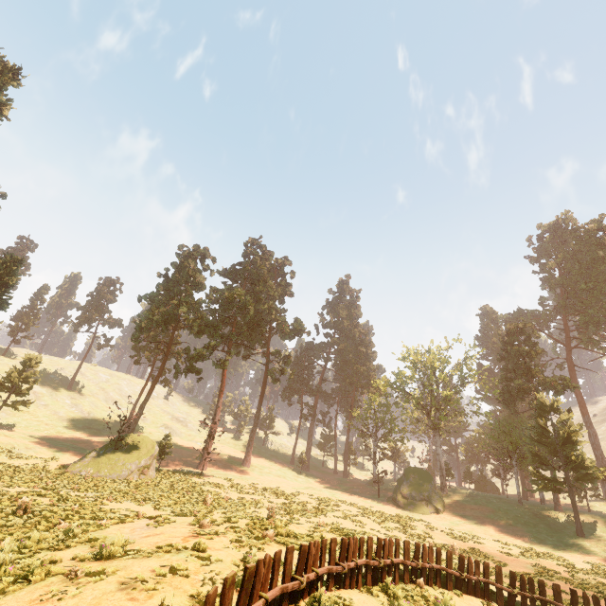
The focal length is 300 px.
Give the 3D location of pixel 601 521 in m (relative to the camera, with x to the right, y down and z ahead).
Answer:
(33.74, 24.65, 34.22)

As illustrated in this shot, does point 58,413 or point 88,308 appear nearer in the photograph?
point 58,413

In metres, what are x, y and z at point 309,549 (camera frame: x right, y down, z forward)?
(0.15, 6.03, 7.41)

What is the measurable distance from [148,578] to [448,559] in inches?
471

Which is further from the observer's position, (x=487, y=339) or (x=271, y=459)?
(x=487, y=339)

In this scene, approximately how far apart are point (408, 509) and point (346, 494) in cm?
772

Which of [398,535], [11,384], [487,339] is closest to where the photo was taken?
[398,535]

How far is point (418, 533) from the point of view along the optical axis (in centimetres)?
2559

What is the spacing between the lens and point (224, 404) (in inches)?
3108

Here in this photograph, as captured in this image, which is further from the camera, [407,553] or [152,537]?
[407,553]

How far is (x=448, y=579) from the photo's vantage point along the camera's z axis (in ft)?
39.6

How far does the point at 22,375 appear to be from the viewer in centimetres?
3766

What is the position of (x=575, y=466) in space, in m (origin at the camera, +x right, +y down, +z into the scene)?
(28.62, 17.17, 31.86)

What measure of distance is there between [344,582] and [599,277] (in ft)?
215

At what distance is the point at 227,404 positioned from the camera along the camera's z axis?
7950 cm

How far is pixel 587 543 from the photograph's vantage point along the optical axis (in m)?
29.3

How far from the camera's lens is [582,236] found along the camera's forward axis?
62.4m

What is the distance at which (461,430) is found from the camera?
70.6m

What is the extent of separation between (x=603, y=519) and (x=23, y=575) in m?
52.7

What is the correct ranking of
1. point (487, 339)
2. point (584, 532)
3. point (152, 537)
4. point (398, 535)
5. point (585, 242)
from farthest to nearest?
point (487, 339) → point (585, 242) → point (584, 532) → point (398, 535) → point (152, 537)

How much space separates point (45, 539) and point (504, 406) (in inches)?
1930

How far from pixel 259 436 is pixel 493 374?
56.9m

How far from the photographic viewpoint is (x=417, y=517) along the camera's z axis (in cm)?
3256
